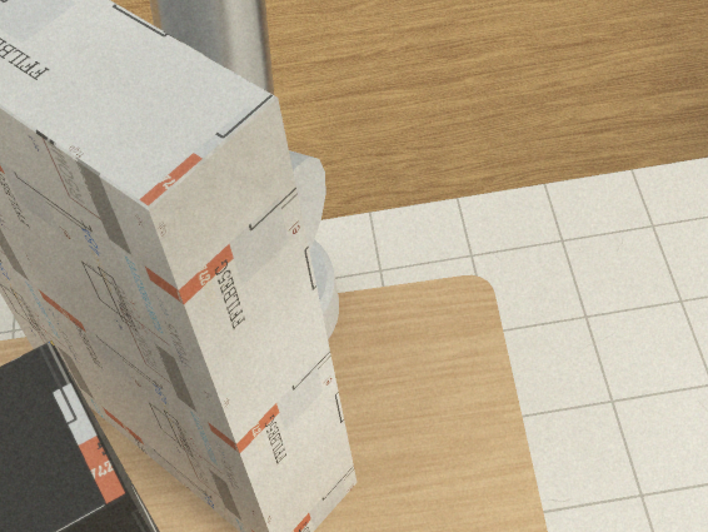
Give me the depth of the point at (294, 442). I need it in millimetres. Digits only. 530
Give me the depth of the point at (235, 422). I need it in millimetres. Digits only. 474
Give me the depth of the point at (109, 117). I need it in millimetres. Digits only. 381
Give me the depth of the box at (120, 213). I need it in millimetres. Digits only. 378
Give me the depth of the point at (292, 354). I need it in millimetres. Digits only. 483
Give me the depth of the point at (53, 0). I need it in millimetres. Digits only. 419
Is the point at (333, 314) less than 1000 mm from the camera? Yes.
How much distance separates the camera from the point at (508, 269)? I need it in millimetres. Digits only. 693
